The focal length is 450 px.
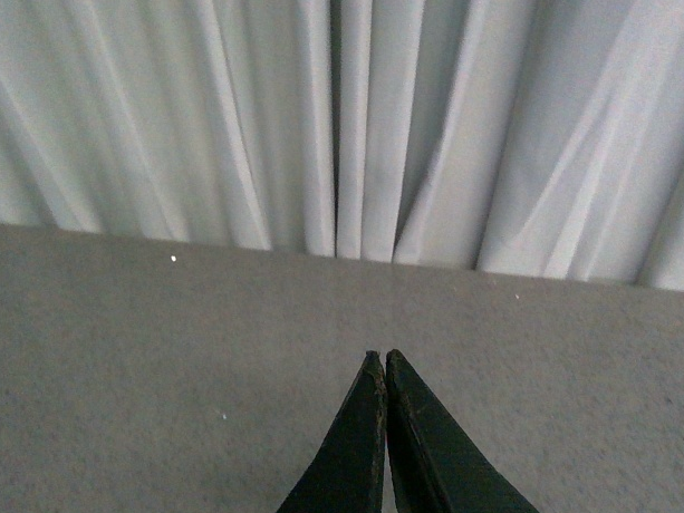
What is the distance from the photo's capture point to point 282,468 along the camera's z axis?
0.318 meters

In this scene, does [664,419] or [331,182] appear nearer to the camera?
[664,419]

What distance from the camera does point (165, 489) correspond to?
308mm

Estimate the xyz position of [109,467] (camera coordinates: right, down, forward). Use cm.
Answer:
(-17.0, 15.5, 32.3)

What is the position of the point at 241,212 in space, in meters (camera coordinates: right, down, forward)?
(-0.123, -0.054, 0.550)

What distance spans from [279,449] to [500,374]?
0.652ft

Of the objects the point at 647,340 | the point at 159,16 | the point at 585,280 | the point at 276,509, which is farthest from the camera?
the point at 585,280

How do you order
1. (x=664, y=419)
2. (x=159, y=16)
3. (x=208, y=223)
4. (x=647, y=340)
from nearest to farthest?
(x=664, y=419) < (x=647, y=340) < (x=159, y=16) < (x=208, y=223)

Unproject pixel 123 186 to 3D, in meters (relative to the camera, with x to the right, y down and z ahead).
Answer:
(-0.282, -0.090, 0.576)

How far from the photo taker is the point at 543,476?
30.6 cm

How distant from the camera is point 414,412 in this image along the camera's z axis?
0.251 feet

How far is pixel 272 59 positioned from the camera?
0.448 metres

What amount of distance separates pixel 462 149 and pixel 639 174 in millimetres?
174

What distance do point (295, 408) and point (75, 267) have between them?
1.185 ft

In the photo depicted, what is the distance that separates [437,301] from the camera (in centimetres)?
47.1

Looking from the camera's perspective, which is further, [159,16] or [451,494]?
[159,16]

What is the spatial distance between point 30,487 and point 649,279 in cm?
60.1

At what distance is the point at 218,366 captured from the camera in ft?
1.328

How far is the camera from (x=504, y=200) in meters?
0.454

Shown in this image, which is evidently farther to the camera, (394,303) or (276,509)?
(394,303)

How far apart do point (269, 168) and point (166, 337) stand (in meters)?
0.220

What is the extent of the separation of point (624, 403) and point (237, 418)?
31.5 cm

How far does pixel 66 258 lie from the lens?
0.564 metres
